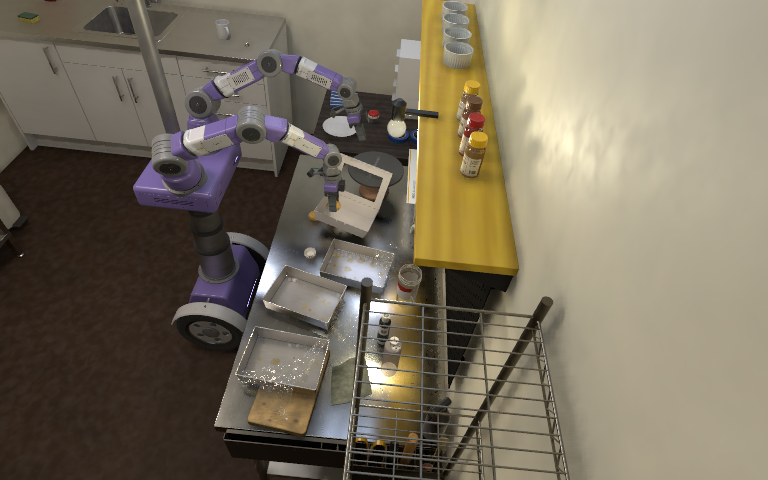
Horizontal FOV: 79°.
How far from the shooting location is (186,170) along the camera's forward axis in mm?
1651

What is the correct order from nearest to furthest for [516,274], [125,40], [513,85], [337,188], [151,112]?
[516,274] < [513,85] < [337,188] < [125,40] < [151,112]

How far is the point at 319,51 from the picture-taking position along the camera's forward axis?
3.292m

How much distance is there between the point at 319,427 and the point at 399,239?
83.7 cm

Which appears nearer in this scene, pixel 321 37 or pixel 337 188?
pixel 337 188

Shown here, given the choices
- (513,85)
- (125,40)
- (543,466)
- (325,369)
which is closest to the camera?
(543,466)

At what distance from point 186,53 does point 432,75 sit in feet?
6.417

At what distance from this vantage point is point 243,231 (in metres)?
3.020

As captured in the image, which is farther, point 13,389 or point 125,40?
point 125,40

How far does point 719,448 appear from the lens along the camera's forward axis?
0.357m

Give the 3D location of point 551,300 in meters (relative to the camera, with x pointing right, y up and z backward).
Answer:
(0.242, -0.087, -0.671)

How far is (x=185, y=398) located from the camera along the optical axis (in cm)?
225.4

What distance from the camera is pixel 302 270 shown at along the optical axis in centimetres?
174.0

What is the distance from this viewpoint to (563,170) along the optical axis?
0.728 m

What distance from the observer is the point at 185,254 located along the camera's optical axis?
2852mm

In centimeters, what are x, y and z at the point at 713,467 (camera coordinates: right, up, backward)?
(25.5, -17.6, -36.1)

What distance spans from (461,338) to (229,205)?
7.750 feet

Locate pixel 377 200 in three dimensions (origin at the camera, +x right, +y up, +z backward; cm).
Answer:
(-2.8, 16.9, -199.1)

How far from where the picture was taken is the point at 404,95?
102.18 inches

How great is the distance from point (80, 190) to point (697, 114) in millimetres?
3597

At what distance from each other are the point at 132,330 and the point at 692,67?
268.7cm

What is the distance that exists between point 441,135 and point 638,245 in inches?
29.03

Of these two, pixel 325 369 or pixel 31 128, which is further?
pixel 31 128
